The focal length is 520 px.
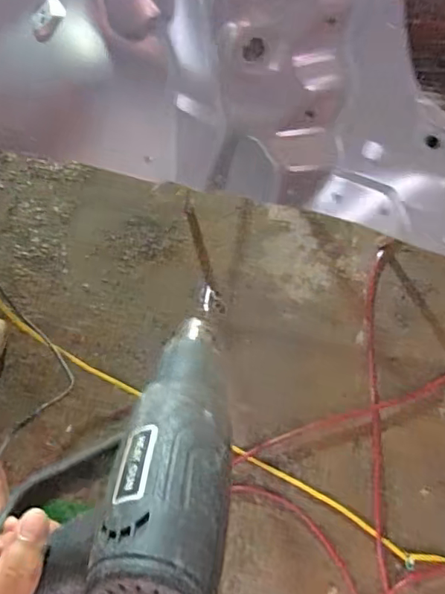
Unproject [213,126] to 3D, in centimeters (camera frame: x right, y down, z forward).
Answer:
(-1.1, -20.6, 59.5)

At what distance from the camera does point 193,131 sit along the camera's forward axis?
59.6cm

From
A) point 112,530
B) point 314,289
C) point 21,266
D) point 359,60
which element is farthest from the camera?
point 314,289

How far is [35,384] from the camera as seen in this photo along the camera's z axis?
1.373 meters

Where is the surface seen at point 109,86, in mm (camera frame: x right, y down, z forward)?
(-139, -260, 589)

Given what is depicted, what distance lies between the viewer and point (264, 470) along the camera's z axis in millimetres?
1454

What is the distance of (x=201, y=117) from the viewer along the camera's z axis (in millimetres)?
595

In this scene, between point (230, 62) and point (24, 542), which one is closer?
point (24, 542)

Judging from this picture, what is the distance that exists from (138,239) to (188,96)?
3.071 feet

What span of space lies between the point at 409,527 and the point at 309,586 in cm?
28.1

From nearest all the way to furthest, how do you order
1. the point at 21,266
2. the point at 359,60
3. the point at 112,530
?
the point at 112,530
the point at 359,60
the point at 21,266

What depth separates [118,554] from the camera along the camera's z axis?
0.886 feet

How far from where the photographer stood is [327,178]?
0.562 metres

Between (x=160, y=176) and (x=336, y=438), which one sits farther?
(x=336, y=438)

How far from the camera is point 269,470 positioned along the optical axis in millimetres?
1455

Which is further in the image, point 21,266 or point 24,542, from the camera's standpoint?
point 21,266

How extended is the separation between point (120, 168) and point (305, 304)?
1061 mm

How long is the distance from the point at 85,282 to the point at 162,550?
1256 mm

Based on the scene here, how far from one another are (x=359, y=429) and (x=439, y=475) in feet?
0.696

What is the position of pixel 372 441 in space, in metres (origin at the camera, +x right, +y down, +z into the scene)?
(0.374, 0.354, 1.512)

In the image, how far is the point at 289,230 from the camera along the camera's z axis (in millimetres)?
1565

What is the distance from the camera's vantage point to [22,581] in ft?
0.961

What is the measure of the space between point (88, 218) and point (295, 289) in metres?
0.640
